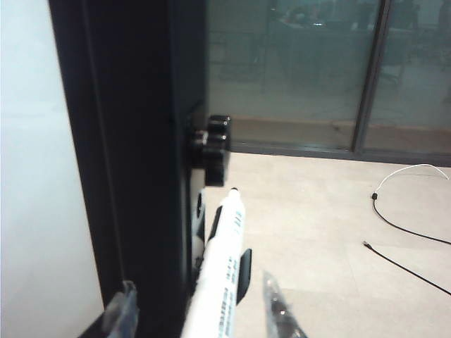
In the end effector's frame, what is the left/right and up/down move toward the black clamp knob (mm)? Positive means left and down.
[-3, -41]
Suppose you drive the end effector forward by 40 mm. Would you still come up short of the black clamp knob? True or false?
false
